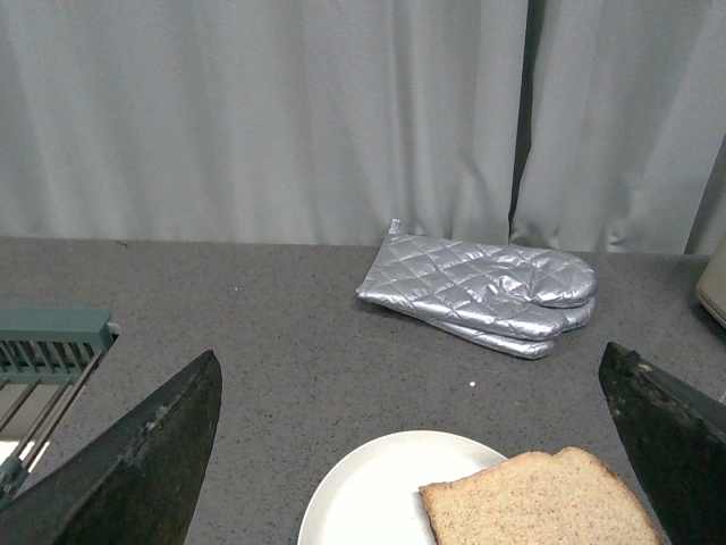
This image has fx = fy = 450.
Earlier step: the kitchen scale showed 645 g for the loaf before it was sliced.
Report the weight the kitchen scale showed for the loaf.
The kitchen scale showed 645 g for the loaf.

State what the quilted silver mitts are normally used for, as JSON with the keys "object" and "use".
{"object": "oven mitts", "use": "protecting hands from heat when holding hot items"}

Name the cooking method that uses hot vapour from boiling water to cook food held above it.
steaming

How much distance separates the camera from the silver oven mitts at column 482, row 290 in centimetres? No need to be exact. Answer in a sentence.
The range from the camera to the silver oven mitts at column 482, row 290 is 52 centimeters.

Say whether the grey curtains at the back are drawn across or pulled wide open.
drawn across

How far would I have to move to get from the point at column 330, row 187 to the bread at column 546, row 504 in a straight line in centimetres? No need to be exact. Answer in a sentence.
Measured point to point, the point at column 330, row 187 and the bread at column 546, row 504 are 44 centimeters apart.

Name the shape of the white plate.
round

